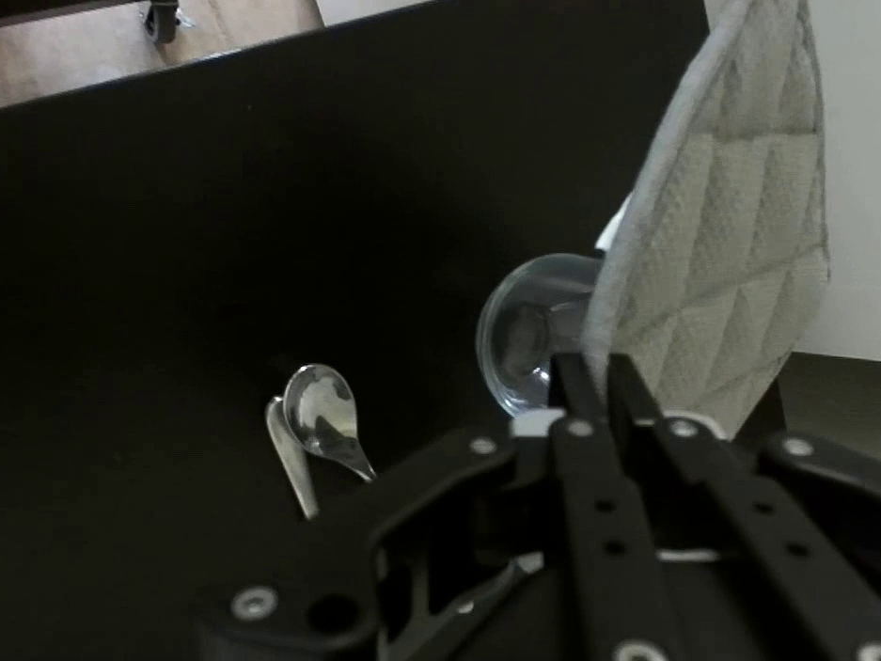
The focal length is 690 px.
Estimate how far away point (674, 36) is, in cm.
44.8
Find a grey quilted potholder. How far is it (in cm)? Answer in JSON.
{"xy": [711, 208], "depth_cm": 18.8}
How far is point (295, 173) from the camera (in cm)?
31.0
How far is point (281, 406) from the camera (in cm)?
30.5
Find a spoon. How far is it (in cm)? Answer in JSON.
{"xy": [319, 399], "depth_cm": 30.1}
